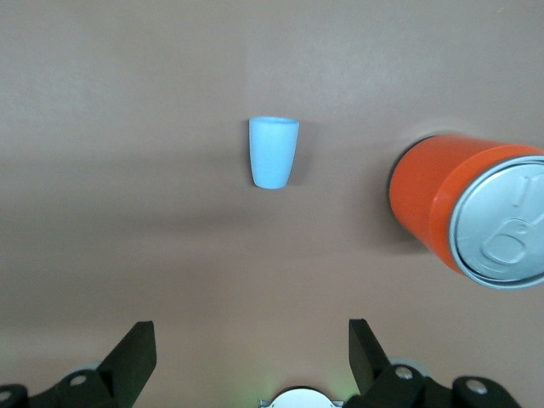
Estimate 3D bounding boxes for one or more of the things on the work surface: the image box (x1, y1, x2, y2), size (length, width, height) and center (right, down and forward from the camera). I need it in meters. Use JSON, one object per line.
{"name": "light blue cup", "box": [249, 116, 299, 189], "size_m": [0.111, 0.074, 0.066], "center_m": [0.001, -0.083, 0.532]}

